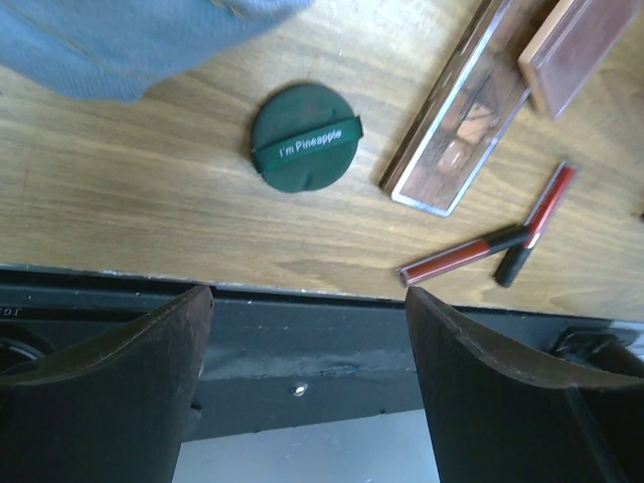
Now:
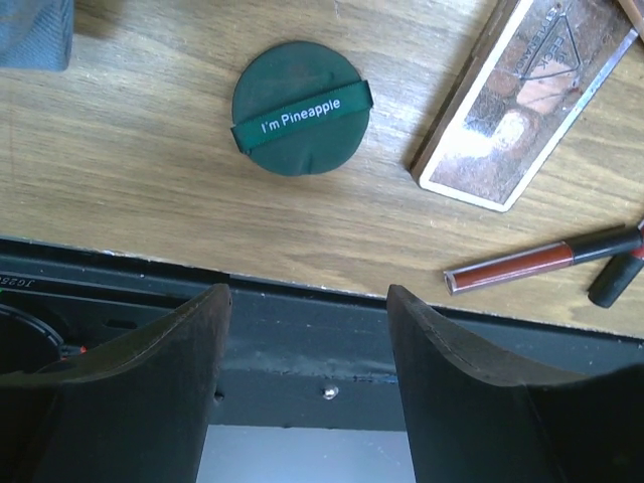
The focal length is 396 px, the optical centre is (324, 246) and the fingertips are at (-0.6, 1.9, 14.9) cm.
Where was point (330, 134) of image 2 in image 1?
[328, 158]
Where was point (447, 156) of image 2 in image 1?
[412, 175]
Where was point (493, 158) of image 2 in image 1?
[441, 176]
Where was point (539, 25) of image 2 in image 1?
[475, 82]
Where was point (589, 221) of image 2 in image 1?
[495, 222]
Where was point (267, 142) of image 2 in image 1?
[282, 164]
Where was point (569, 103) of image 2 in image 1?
[489, 136]
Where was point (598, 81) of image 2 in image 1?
[507, 121]
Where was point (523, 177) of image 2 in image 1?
[460, 190]
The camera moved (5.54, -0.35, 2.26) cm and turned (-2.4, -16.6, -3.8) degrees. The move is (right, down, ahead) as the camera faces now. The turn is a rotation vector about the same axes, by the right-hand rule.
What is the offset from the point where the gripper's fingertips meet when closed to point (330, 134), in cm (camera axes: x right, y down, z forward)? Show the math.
In image 1: (328, 158)
Lens distortion: small
Corrected for the turn = (328, 158) rotated by (2.4, 16.6, 3.8) degrees = (454, 140)
Parallax in x = 454 - 330 = 124 px
Pixels from centre = 454 - 324 = 130 px
Depth = (focal length * move right - pixels from centre * move ahead) / parallax = (396 * 5.54 - 130 * 2.26) / 124 = (2193.84 - 293.8) / 124 = 1900.04 / 124 = 15.3 cm
Right of the camera = (x - centre x) * depth / focal length = (330 - 324) * 15.3 / 396 = 0.2 cm
Down from the camera = (y - centre y) * depth / focal length = (134 - 246) * 15.3 / 396 = -4.3 cm
From the fingertips = (right, down, depth) - fingertips = (0.2, -4.3, 15.3) - (-0.6, 1.9, 14.9) = (0.8, -6.2, 0.4) cm
Between the fingers? no
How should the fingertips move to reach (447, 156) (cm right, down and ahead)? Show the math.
In image 1: (412, 175)
Lens distortion: small
Corrected for the turn = (412, 175) rotated by (2.4, 16.6, 3.8) degrees = (552, 159)
Parallax in x = 552 - 447 = 105 px
Pixels from centre = 552 - 324 = 228 px
Depth = (focal length * move right - pixels from centre * move ahead) / parallax = (396 * 5.54 - 228 * 2.26) / 105 = (2193.84 - 515.28) / 105 = 1678.56 / 105 = 16.0 cm
Right of the camera = (x - centre x) * depth / focal length = (447 - 324) * 16.0 / 396 = 5.0 cm
Down from the camera = (y - centre y) * depth / focal length = (156 - 246) * 16.0 / 396 = -3.6 cm
From the fingertips = (right, down, depth) - fingertips = (5.0, -3.6, 16.0) - (-0.6, 1.9, 14.9) = (5.6, -5.5, 1.1) cm
Between the fingers? no
